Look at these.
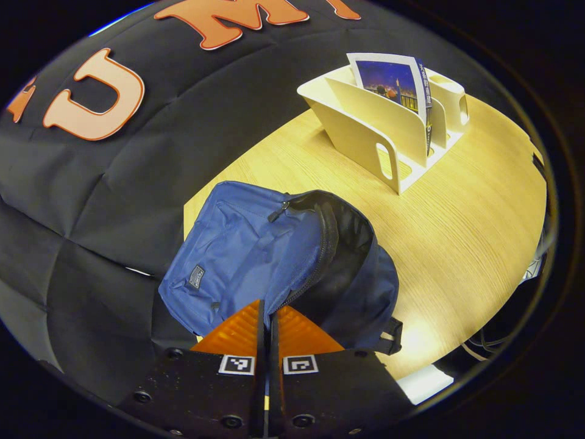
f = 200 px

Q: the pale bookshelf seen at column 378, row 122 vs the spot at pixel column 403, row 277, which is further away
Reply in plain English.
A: The pale bookshelf seen at column 378, row 122 is further.
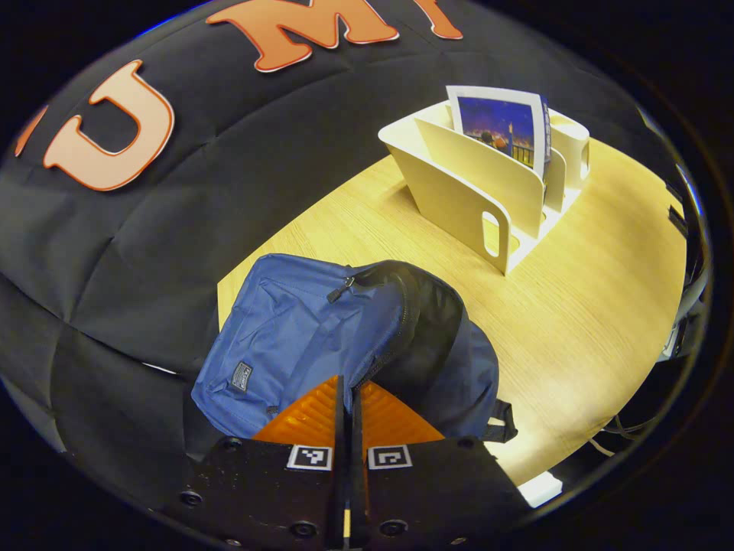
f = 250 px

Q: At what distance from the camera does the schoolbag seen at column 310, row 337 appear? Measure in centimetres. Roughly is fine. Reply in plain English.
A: It's 34 cm away.
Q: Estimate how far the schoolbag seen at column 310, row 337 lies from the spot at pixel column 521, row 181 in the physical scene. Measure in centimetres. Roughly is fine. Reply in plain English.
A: They're about 40 cm apart.
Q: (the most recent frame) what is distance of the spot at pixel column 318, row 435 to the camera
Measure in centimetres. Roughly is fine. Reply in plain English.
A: Depth: 8 cm.
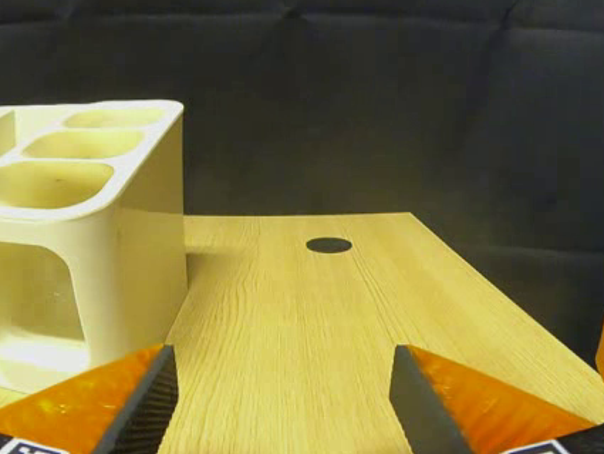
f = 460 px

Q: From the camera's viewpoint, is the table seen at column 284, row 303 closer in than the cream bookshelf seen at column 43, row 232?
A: nope
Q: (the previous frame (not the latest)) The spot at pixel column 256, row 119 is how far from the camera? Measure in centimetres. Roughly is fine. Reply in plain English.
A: Estimated at 36 cm.
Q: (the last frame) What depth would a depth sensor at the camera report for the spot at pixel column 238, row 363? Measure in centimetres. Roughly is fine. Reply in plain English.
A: 35 cm, roughly.
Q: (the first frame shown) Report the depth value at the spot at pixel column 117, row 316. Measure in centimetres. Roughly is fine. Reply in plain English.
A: Roughly 36 cm from the viewpoint.
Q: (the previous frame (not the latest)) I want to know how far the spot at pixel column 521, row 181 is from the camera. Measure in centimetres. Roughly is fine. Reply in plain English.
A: The depth is 27 cm.
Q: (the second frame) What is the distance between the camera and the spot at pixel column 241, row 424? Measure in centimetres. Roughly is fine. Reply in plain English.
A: Approximately 26 cm.
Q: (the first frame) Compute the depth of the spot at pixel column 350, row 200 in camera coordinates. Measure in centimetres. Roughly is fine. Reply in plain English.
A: Approximately 39 cm.
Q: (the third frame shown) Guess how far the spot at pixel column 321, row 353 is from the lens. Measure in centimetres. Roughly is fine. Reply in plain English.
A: I'd estimate 36 cm.
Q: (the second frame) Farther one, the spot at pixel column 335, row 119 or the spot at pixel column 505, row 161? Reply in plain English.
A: That's the spot at pixel column 335, row 119.
